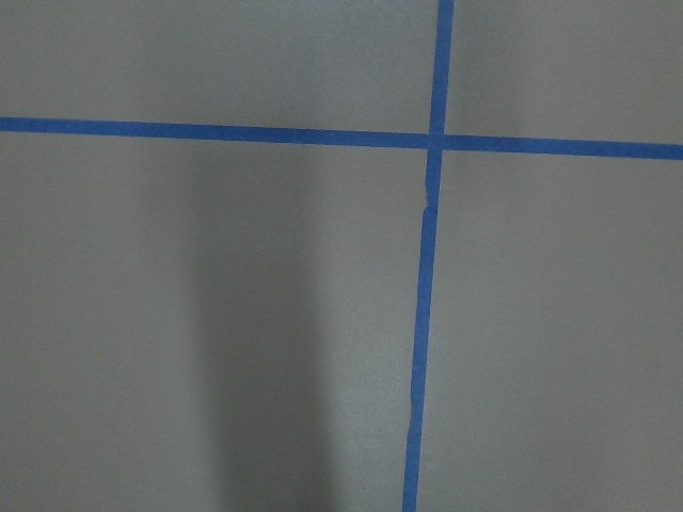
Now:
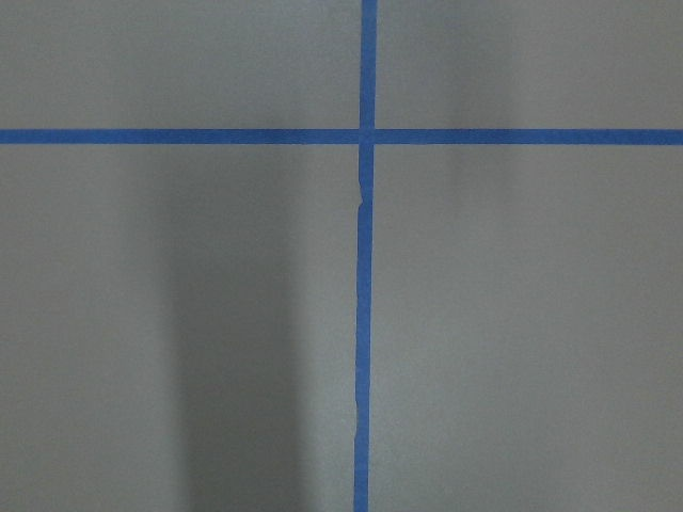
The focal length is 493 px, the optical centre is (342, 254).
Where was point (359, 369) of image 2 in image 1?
[415, 368]
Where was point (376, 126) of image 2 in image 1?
[445, 132]
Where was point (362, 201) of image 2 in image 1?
[428, 204]
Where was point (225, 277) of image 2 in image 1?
[290, 273]
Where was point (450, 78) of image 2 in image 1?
[522, 88]
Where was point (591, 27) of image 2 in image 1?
[665, 43]
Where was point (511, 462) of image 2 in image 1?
[559, 464]
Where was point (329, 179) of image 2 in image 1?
[396, 182]
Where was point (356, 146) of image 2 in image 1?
[425, 151]
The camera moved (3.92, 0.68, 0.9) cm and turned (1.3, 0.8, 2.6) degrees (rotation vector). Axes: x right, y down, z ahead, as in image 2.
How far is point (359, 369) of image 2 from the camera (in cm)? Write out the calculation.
Match in image 1: (415, 368)
Lens distortion: small
Without the rotation = (415, 368) rotated by (-1.3, -0.8, -2.6) degrees = (414, 376)
Disparity in x = 414 - 359 = 55 px
Pixels from centre = 414 - 342 = 72 px
Depth = (focal length · move right - pixels from centre · move ahead) / disparity = (493 · 3.92 - 72 · 0.9) / 55 = (1932.56 - 64.8) / 55 = 1867.76 / 55 = 34.0 cm
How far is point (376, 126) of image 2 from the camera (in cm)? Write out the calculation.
Match in image 1: (445, 132)
Lens distortion: small
Without the rotation = (445, 132) rotated by (-1.3, -0.8, -2.6) degrees = (432, 140)
Disparity in x = 432 - 376 = 56 px
Pixels from centre = 432 - 342 = 90 px
Depth = (focal length · move right - pixels from centre · move ahead) / disparity = (493 · 3.92 - 90 · 0.9) / 56 = (1932.56 - 81) / 56 = 1851.56 / 56 = 33.1 cm
